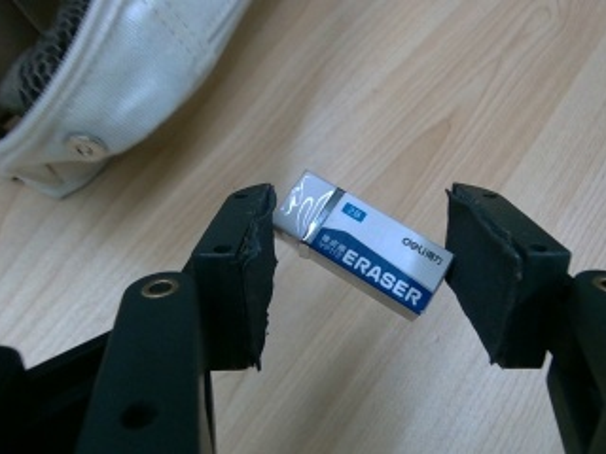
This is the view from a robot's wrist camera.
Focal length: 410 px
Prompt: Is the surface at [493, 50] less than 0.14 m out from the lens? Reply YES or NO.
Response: NO.

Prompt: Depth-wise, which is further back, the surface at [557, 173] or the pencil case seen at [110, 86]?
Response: surface at [557, 173]

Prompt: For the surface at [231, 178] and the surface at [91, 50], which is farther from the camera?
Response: surface at [231, 178]

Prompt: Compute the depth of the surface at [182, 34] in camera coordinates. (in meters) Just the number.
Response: 0.122

